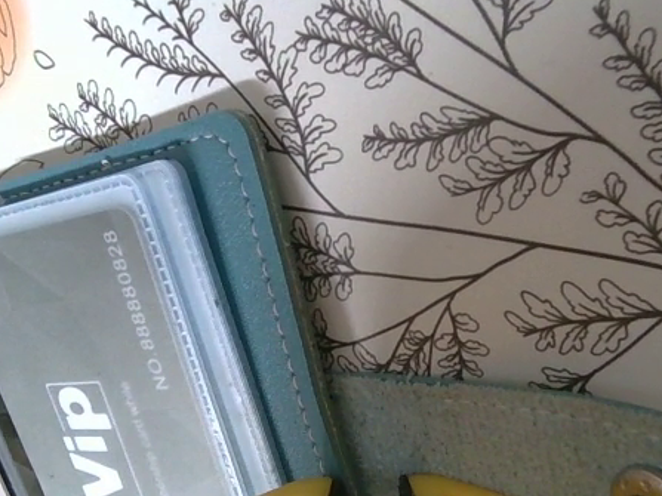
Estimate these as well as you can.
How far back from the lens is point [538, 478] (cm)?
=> Seen from the camera, point [538, 478] lies at a depth of 7.4 cm.
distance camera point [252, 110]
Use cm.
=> The depth of point [252, 110] is 8.5 cm.
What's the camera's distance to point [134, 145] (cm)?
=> The distance from the camera to point [134, 145] is 9.2 cm.
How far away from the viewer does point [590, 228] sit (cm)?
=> From where the picture was taken, point [590, 228] is about 6.7 cm away.
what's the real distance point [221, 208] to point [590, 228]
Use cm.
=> A straight line from point [221, 208] to point [590, 228] would be 4.9 cm long.
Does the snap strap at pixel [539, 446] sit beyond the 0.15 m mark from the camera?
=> No.
